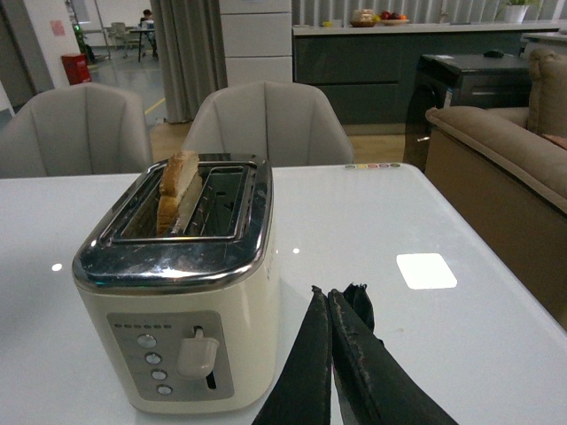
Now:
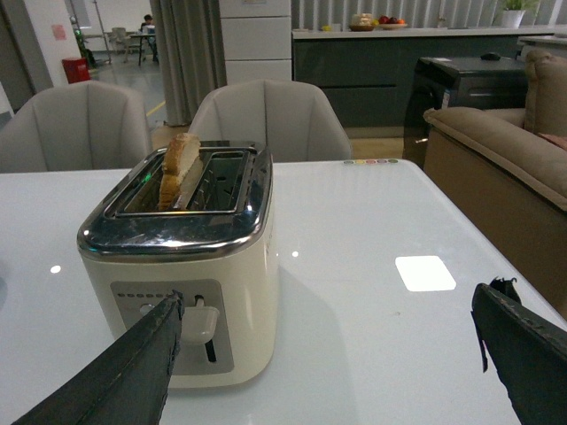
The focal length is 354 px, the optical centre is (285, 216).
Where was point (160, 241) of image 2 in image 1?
[158, 271]
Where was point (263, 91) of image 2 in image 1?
[264, 93]
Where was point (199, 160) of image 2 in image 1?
[198, 176]
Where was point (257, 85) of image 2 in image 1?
[257, 87]
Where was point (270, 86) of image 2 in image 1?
[271, 87]
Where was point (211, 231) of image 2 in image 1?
[210, 261]
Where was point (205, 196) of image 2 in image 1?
[204, 214]
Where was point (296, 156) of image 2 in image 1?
[297, 158]
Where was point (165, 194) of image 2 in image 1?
[163, 216]
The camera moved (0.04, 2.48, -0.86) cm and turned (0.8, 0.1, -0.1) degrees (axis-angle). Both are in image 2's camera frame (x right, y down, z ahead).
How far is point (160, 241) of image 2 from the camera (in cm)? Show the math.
Match in image 1: (158, 271)
Lens distortion: small
Without the rotation = (158, 271) rotated by (-0.8, -0.1, 0.1) degrees = (157, 276)
Parallax in y = 276 − 241 = 35 px
Pixels from centre = 276 − 216 = 60 px
Depth = (focal length × move down − pixels from centre × move ahead) ÷ parallax = (354 × 2.48 − 60 × (-0.86)) ÷ 35 = (877.92 − (-51.6)) ÷ 35 = 929.52 ÷ 35 = 26.6 cm
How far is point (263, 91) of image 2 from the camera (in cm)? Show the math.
Match in image 1: (264, 93)
Lens distortion: small
Without the rotation = (264, 93) rotated by (-0.8, -0.1, 0.1) degrees = (264, 98)
Parallax in y = 98 − 91 = 7 px, too small to triangulate
Depth by eye ≈ 104.7 cm
